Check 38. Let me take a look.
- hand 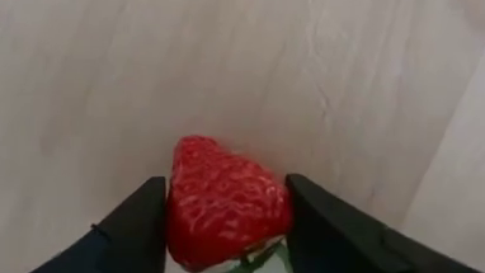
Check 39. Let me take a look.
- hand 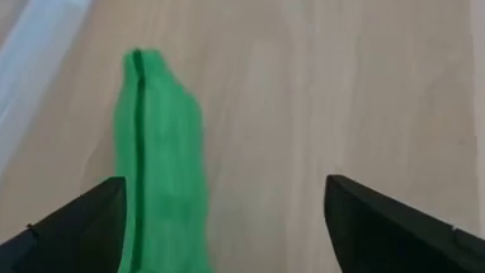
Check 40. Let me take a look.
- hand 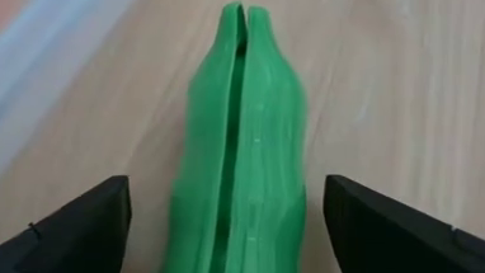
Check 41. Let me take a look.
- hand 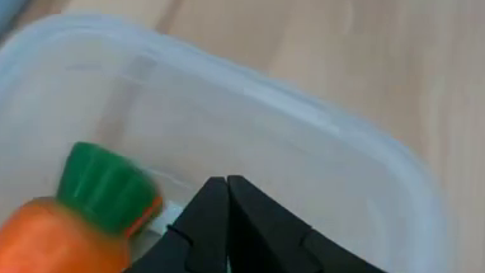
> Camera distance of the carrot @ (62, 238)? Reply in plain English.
Measured from the camera, the carrot @ (62, 238) is 11.3 cm away.
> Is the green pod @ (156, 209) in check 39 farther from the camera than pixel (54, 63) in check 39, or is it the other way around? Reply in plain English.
Of the green pod @ (156, 209) in check 39 and pixel (54, 63) in check 39, the one with the larger depth is pixel (54, 63) in check 39.
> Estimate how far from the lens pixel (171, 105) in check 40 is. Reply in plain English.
The distance from the camera to pixel (171, 105) in check 40 is 11.2 cm.
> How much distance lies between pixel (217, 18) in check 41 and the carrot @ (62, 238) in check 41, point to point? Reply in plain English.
From pixel (217, 18) in check 41 to the carrot @ (62, 238) in check 41 it is 11.0 cm.
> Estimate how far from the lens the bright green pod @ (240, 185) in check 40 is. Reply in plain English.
From the look of it, the bright green pod @ (240, 185) in check 40 is 7.7 cm from the camera.
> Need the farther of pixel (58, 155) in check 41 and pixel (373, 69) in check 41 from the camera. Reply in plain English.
When pixel (58, 155) in check 41 and pixel (373, 69) in check 41 are compared by camera distance, the farther is pixel (373, 69) in check 41.
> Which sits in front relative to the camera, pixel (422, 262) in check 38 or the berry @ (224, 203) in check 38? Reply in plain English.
Checking pixel (422, 262) in check 38 against the berry @ (224, 203) in check 38, the one with less depth is pixel (422, 262) in check 38.
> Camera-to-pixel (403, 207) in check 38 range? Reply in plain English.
The estimated depth of pixel (403, 207) in check 38 from the camera is 11.6 cm.
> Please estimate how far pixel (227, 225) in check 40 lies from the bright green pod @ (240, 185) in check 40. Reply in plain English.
The Euclidean distance from pixel (227, 225) in check 40 to the bright green pod @ (240, 185) in check 40 measures 0.8 cm.
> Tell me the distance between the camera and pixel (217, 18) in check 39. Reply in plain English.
The z-distance from the camera to pixel (217, 18) in check 39 is 17.6 cm.
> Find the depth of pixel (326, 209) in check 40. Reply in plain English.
From the look of it, pixel (326, 209) in check 40 is 10.8 cm from the camera.
